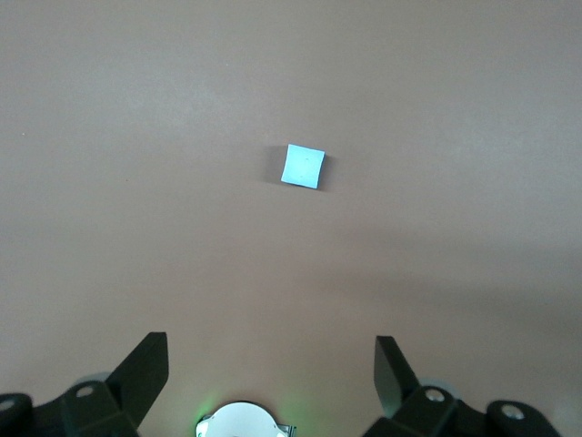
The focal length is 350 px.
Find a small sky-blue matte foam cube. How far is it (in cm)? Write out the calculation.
Pixel: (304, 161)
Endpoints: (298, 185), (306, 148)
Apparent span = sqrt((306 - 298)^2 + (185 - 148)^2) = 38 px
Real span ≈ 6.2 cm
Depth = focal length * real span / apparent span = 350 * 6.2 / 38 = 57.1 cm
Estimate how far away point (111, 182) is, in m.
0.641
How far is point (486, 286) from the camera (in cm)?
67.1
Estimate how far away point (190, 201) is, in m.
0.647
